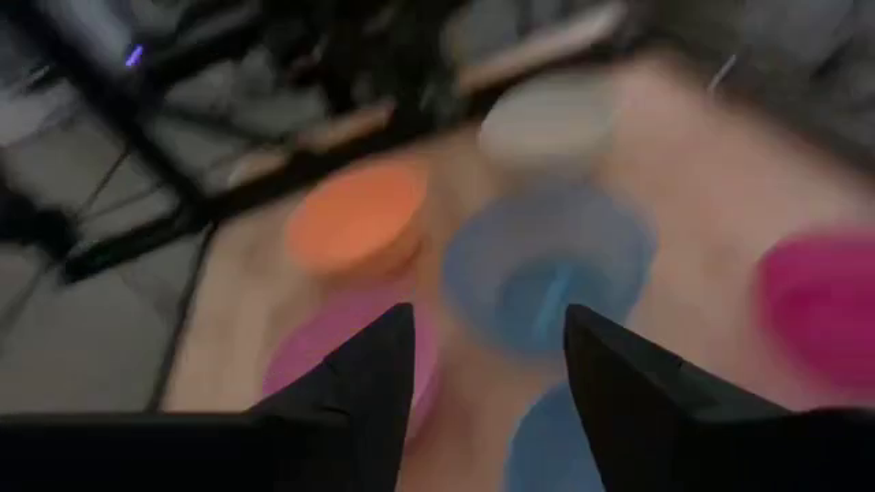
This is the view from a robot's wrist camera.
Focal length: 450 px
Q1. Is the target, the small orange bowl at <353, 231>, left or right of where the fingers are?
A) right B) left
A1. B

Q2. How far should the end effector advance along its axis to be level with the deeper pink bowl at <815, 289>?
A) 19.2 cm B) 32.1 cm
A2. A

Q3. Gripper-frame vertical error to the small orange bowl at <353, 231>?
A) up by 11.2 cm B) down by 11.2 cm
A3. B

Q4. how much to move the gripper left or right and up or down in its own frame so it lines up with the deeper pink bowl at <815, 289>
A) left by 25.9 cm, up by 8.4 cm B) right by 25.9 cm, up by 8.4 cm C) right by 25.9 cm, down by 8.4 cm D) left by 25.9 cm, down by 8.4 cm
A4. C

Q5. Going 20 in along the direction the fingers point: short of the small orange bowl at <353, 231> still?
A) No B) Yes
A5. A

